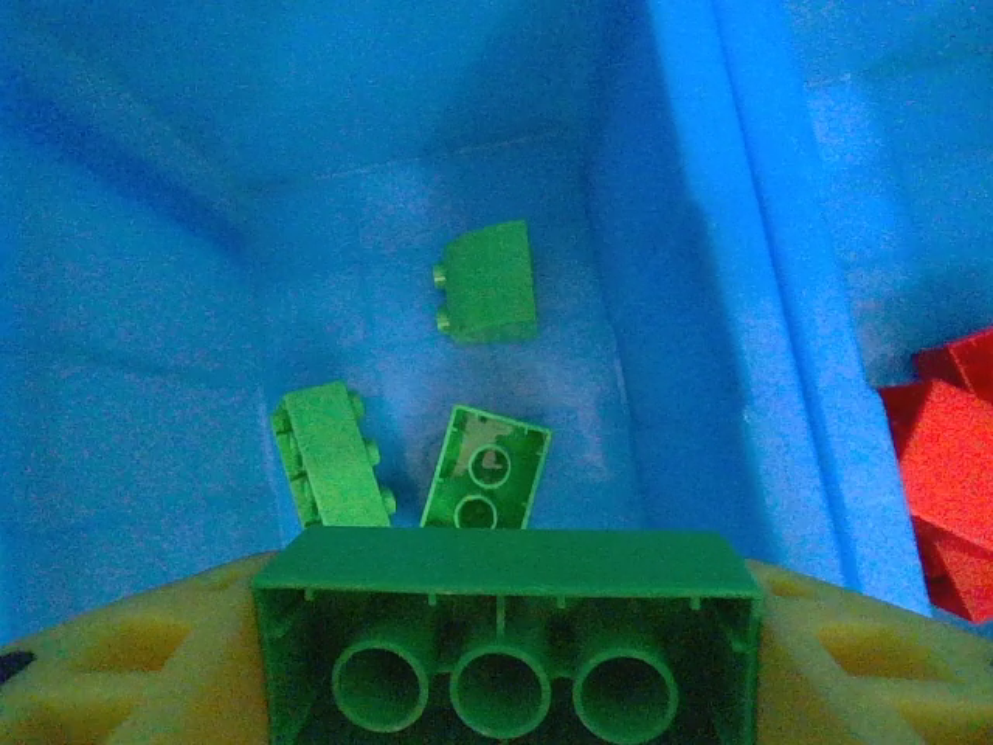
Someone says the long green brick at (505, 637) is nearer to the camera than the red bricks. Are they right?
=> Yes
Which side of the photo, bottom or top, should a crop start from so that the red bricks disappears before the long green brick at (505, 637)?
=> Top
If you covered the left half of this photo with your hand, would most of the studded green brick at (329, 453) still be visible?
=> No
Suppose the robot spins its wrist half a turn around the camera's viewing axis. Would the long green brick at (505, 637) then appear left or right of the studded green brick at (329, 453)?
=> Left
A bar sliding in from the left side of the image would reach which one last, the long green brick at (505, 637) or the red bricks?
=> The red bricks
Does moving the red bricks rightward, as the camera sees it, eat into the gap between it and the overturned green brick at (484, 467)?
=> No
